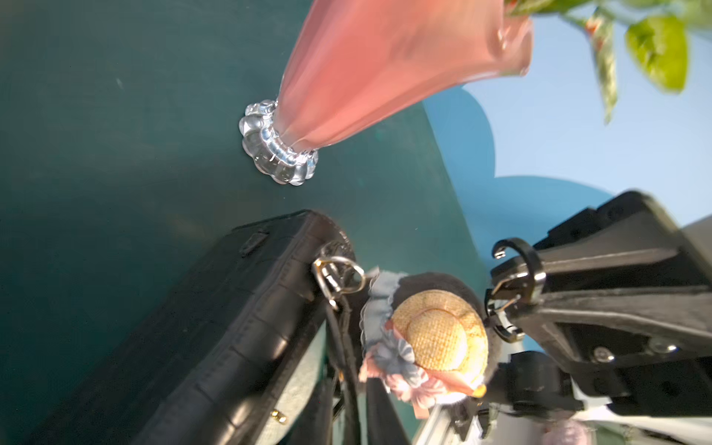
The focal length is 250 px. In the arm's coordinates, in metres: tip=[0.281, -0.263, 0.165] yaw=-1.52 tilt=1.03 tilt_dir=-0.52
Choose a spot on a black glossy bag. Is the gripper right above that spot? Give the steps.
Black glossy bag: at (230, 327)
Spot straight below the gripper: (351, 368)
Offset right in the image ≈ -0.037 m
Offset up in the image ≈ 0.014 m
Image right, in the arm's axes = (cos(yaw), sin(yaw)) = (cos(-1.52), sin(-1.52)) = (0.051, -0.999)
Image up, in the arm's axes = (-sin(yaw), cos(yaw)) = (0.999, 0.051)
Move = offset right × image right + offset up × image up = -0.037 × (0.051, -0.999) + 0.014 × (0.999, 0.051) = (0.012, 0.038) m
New position = tip + move = (0.281, -0.263) + (0.012, 0.038) = (0.293, -0.225) m
Distance to move = √(0.012² + 0.038²) = 0.040 m
Lined up (within 0.02 m)? 0.040 ≥ 0.02, so no
